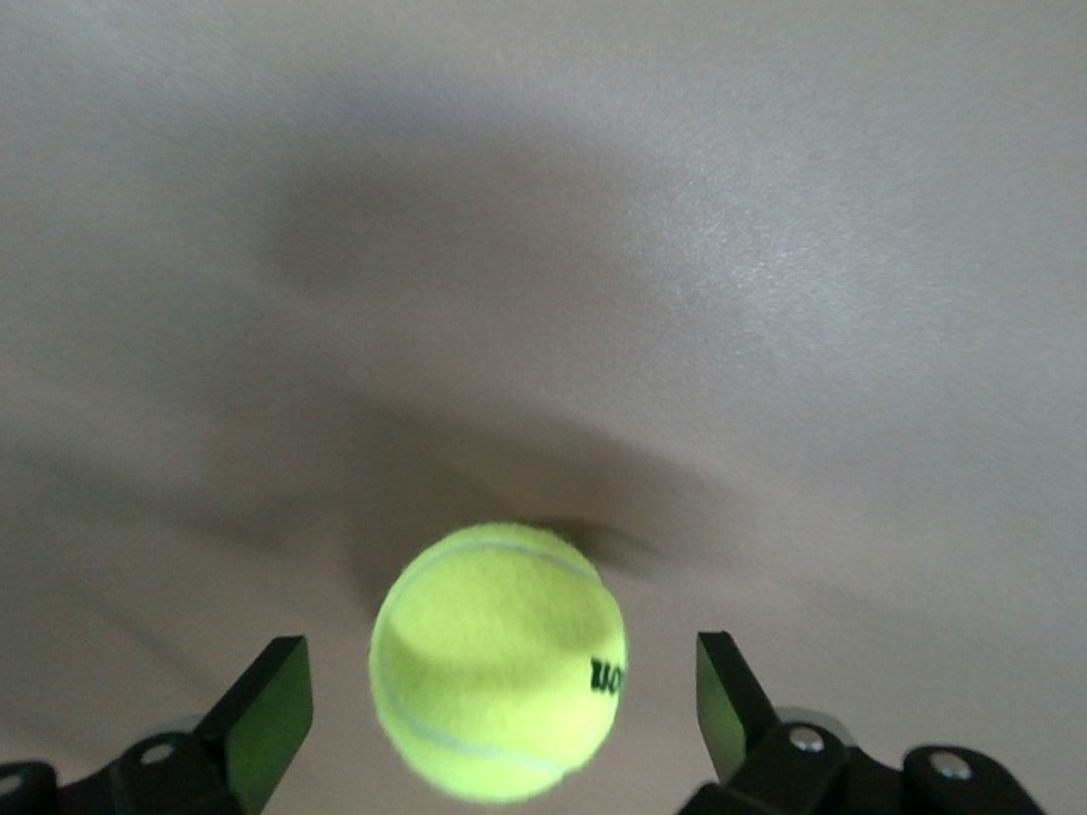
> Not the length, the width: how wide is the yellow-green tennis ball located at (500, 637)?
2.4 inches
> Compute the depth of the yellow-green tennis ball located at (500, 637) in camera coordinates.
5.9 inches
